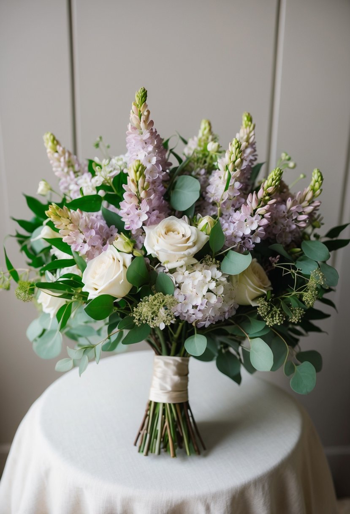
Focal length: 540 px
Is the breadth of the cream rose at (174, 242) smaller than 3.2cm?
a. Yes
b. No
b.

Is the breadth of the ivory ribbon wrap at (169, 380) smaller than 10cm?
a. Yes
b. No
a.

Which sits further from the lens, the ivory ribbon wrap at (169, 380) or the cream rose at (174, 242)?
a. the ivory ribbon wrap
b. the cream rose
a.

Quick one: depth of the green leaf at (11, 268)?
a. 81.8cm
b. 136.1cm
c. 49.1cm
a.

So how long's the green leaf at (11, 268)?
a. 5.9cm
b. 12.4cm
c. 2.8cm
a.

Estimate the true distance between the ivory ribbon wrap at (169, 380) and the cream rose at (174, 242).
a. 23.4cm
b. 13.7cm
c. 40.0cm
a.

